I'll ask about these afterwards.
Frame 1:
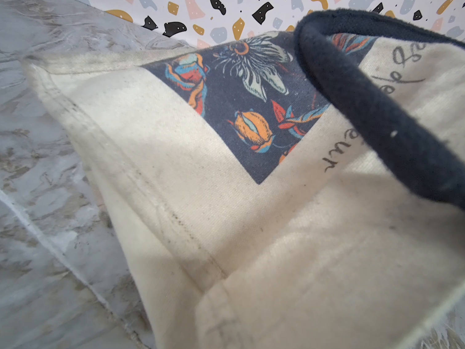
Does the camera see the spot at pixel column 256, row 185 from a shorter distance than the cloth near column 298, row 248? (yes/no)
No.
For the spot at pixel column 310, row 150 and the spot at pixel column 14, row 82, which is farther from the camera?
The spot at pixel column 14, row 82.
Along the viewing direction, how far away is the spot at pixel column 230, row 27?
About 48.9 cm.
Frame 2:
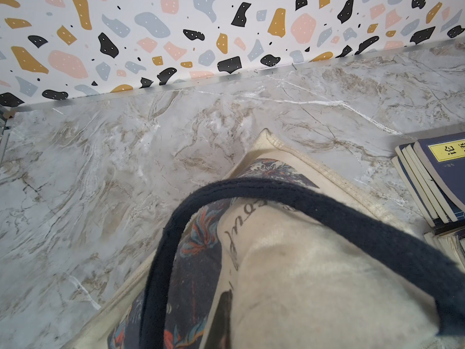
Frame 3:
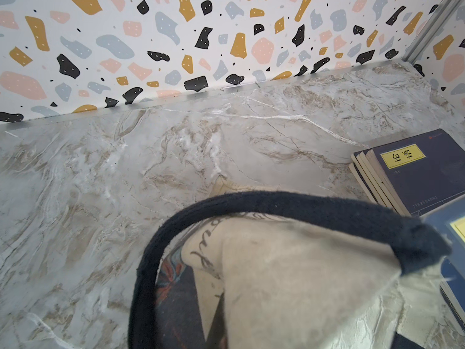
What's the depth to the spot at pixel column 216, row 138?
About 44.9 cm.
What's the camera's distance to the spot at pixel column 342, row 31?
About 53.2 cm.
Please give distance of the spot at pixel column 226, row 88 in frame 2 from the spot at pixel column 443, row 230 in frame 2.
About 46.0 cm.
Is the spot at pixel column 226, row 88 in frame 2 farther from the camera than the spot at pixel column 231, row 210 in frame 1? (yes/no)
Yes.
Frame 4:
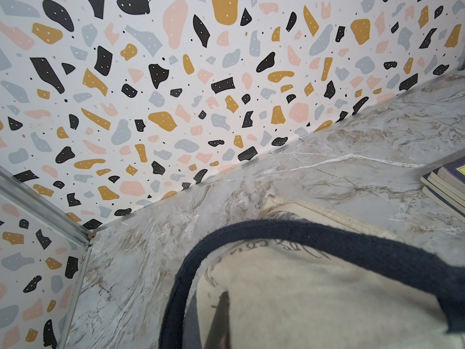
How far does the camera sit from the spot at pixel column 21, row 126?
About 43.1 cm.
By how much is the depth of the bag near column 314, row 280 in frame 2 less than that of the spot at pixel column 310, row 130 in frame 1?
5.9 cm.
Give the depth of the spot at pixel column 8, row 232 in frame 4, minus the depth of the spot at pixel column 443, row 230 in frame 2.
13.9 cm.
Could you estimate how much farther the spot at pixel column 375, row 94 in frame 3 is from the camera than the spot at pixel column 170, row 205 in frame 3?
About 17.3 cm.
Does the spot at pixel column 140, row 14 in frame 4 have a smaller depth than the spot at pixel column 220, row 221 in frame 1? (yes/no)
No.
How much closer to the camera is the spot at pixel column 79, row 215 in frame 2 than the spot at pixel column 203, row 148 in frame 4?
20.4 cm.
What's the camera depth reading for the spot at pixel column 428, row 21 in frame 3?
About 58.4 cm.
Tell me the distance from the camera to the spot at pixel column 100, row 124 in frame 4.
About 46.7 cm.
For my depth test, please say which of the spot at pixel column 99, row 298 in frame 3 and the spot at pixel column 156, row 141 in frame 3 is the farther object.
The spot at pixel column 156, row 141 in frame 3.
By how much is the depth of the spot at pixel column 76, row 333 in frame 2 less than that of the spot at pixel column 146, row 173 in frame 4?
27.7 cm.
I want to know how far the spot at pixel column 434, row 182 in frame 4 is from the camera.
About 34.9 cm.
